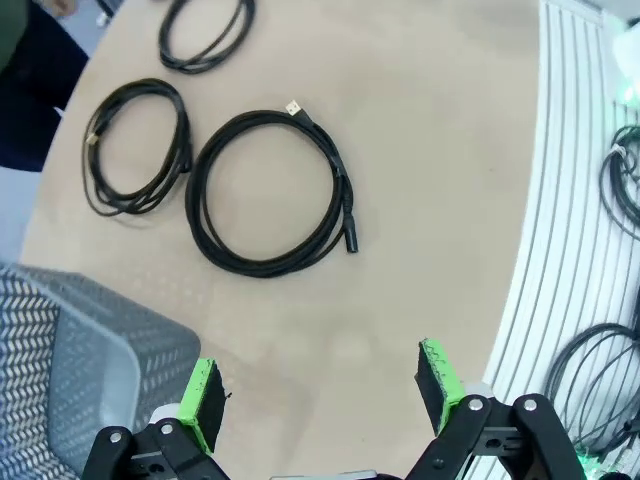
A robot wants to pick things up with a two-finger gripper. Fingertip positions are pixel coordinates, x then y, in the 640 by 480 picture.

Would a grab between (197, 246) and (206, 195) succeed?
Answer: No

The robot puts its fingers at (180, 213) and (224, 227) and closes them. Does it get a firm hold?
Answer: No

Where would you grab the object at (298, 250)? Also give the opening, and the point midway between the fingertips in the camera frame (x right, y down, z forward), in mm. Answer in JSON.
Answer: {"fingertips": [[304, 155], [344, 139]], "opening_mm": 43, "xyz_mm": [5, -96, 349]}

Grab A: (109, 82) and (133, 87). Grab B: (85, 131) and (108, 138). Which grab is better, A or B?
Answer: B

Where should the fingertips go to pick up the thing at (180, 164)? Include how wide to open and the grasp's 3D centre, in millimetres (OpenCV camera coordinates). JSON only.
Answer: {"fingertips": [[168, 134], [206, 126]], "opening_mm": 48, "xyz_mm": [-144, -125, 365]}

